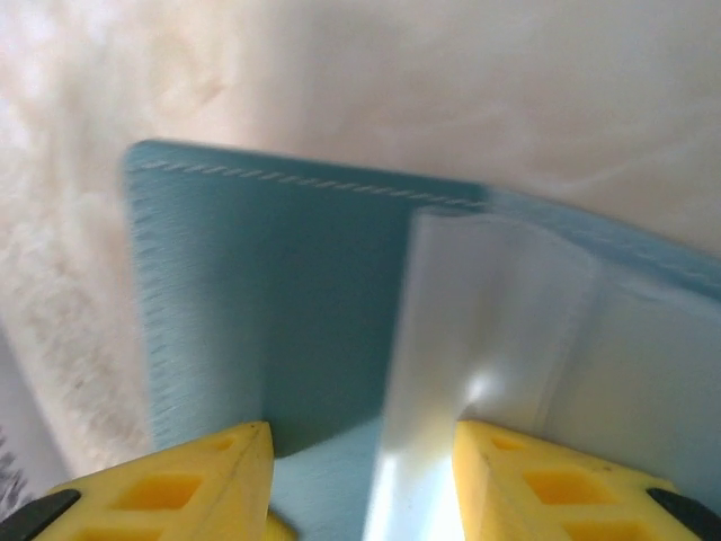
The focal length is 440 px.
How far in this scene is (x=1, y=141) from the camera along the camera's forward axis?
241 mm

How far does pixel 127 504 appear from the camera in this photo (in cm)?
6.5

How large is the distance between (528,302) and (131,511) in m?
0.069

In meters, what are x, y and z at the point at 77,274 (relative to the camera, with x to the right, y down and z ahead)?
(-0.154, 0.000, 0.238)

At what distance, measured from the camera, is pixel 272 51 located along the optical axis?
9.7 centimetres

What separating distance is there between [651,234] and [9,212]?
35.0 centimetres

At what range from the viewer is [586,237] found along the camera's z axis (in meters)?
0.069

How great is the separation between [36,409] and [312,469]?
572 millimetres

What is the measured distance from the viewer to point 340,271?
0.080m

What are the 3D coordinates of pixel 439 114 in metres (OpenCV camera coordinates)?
(0.014, -0.028, 0.078)

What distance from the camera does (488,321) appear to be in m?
0.081

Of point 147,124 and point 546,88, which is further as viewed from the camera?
point 147,124

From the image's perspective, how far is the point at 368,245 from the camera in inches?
3.08

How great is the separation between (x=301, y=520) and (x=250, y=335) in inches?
1.88

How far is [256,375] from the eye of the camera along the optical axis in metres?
0.088

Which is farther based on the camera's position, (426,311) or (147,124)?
(147,124)

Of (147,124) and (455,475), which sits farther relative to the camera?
(147,124)
